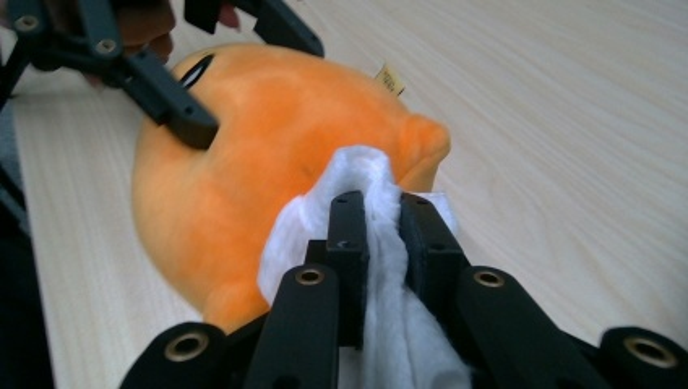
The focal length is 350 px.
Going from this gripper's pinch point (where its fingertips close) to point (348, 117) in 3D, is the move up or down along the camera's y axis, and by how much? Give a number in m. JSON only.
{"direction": "up", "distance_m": 0.031}

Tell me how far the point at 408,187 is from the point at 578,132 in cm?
19.1

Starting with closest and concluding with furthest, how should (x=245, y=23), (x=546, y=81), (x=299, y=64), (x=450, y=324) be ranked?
(x=450, y=324), (x=299, y=64), (x=546, y=81), (x=245, y=23)

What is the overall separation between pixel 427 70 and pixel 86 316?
0.28 metres

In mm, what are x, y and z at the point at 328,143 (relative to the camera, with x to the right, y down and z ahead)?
(-5, -16, 112)

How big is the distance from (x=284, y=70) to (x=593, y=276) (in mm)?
185

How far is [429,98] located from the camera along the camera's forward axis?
0.27m

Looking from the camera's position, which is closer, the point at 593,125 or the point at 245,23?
the point at 593,125

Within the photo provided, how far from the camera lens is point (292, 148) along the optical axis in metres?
0.11

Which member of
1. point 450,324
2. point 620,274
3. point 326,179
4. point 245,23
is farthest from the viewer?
point 245,23

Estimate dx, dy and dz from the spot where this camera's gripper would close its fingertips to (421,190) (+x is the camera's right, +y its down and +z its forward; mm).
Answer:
(19, -8, 16)

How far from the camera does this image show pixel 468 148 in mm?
237

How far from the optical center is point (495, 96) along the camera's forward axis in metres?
0.27

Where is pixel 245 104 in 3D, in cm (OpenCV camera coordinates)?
(-3.6, -3.4, 13.1)

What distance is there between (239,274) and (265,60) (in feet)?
0.29

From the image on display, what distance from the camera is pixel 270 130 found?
0.421ft

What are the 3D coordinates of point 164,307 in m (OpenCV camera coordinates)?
(-0.091, 0.057, 0.178)

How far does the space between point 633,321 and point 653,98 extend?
0.19m

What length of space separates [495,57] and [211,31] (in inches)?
8.87

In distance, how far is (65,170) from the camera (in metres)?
0.23

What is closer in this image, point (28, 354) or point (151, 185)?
point (151, 185)

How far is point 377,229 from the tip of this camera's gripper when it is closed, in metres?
0.02

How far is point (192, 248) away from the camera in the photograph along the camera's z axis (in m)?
0.10

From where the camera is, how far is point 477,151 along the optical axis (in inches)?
9.27

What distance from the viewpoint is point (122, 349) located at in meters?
0.17

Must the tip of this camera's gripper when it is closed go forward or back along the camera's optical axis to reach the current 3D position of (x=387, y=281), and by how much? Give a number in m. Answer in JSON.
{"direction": "back", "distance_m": 0.033}

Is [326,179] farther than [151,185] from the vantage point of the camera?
No
